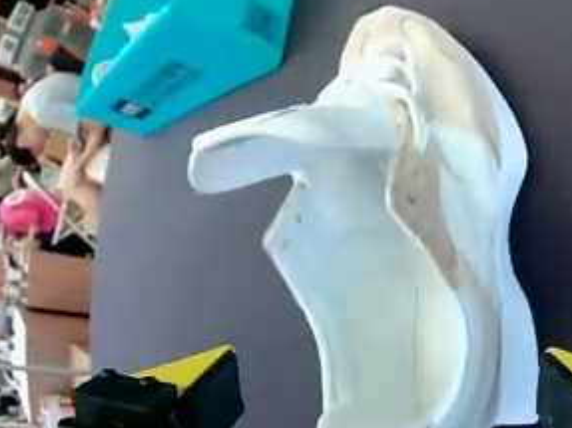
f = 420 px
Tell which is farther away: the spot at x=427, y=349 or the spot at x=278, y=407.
spot at x=278, y=407
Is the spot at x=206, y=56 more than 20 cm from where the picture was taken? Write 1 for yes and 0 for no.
1
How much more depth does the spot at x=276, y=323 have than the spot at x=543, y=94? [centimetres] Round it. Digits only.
15
